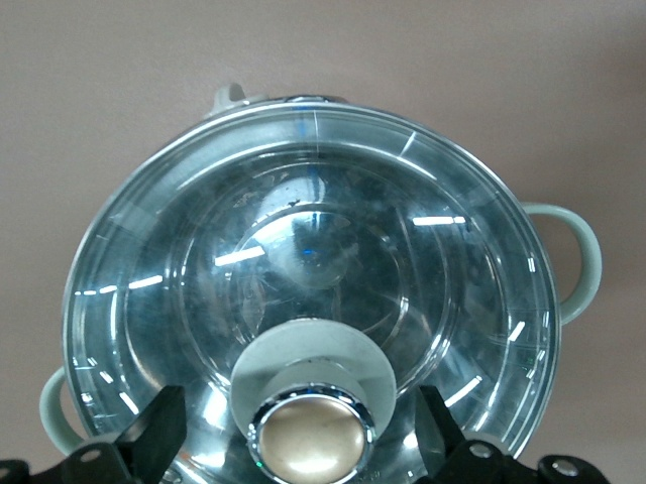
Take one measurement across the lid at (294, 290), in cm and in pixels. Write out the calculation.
Real size: about 23.0 cm
Opposite edges: (66, 290), (554, 290)
Size in pixels = 554 - 66 = 488 px
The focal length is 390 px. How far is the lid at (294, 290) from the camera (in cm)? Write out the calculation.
Distance = focal length * real size / size in pixels = 390 * 23.0 / 488 = 18.4 cm
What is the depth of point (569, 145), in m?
0.31
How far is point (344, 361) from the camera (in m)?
0.15
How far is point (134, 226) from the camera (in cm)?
18.2
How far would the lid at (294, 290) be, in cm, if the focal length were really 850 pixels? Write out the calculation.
Distance = focal length * real size / size in pixels = 850 * 23.0 / 488 = 40.1 cm
